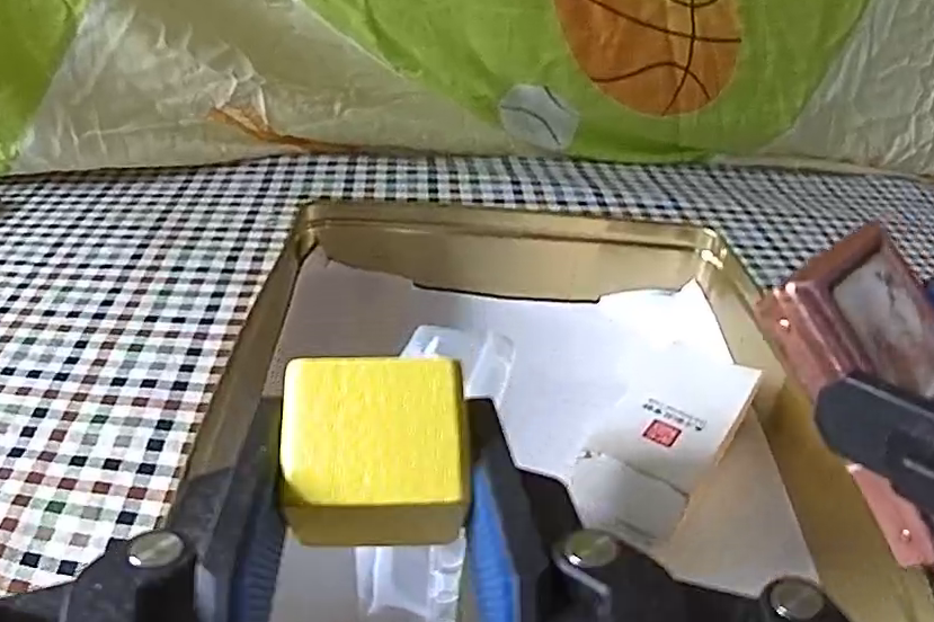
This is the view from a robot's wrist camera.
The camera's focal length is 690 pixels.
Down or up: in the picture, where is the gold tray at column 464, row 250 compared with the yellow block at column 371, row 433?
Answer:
up
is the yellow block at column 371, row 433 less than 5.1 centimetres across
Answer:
yes
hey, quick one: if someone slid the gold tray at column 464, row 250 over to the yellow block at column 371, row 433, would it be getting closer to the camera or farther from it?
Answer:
closer
